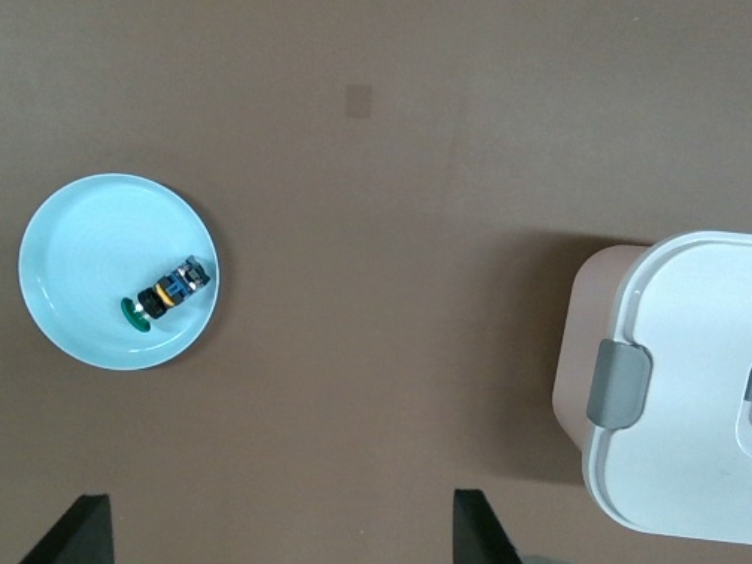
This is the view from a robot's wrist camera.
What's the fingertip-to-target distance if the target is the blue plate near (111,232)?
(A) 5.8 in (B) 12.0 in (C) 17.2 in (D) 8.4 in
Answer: C
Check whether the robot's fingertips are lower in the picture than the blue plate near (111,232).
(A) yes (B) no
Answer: A
